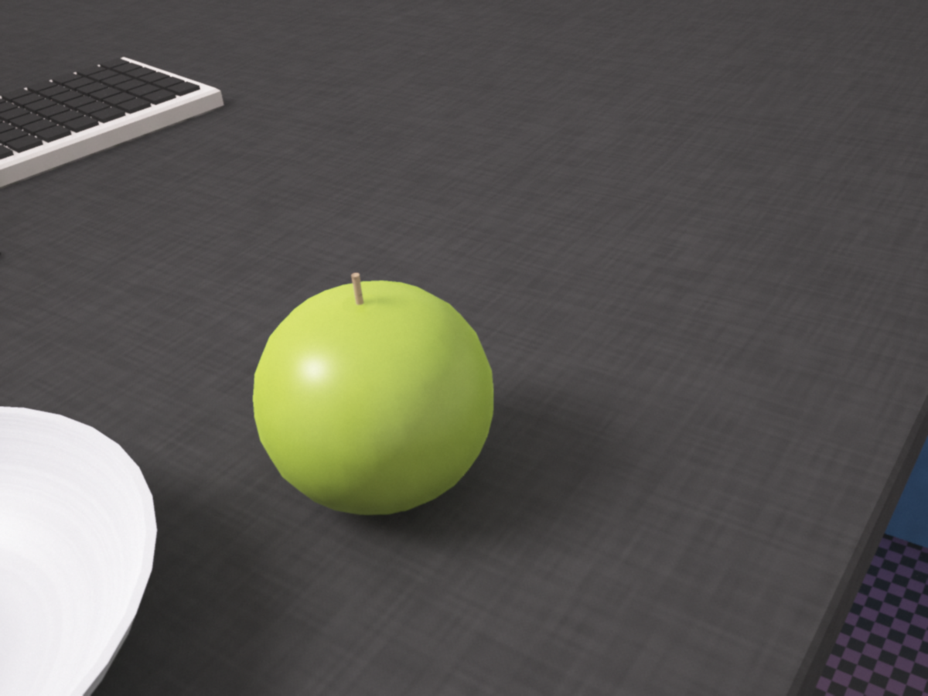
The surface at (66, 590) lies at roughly 30.6 centimetres from the camera.
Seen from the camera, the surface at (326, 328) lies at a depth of 30.2 centimetres.
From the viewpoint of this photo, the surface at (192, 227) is 53.0 centimetres away.
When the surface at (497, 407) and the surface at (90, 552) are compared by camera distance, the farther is the surface at (497, 407).
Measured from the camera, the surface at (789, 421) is 35.9 centimetres away.
